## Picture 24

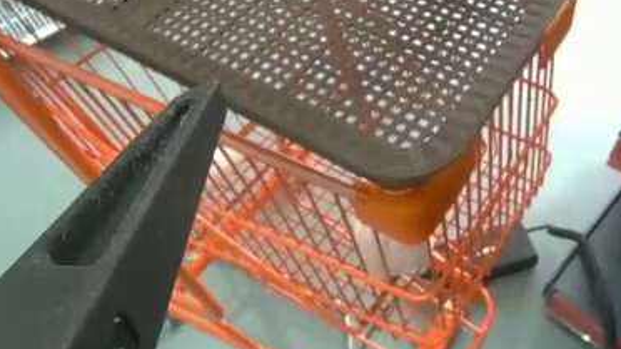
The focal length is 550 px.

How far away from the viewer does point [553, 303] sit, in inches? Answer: 41.0 in.
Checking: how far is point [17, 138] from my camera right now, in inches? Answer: 59.2 in.
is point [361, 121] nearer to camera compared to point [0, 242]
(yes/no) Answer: Yes.
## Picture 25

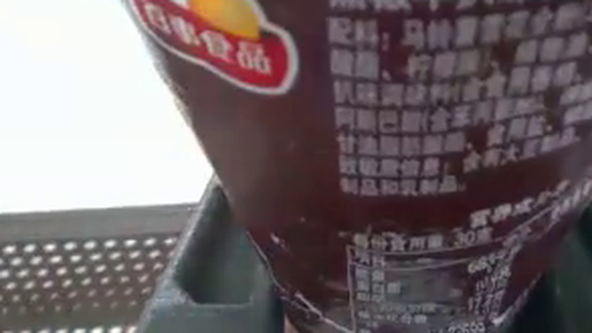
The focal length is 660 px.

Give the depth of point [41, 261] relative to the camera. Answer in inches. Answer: 14.9 in.
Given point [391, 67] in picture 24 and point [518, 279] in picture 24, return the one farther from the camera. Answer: Point [518, 279] in picture 24.
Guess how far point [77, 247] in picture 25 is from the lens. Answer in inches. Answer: 14.8 in.
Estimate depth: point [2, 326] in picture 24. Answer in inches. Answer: 3.0 in.
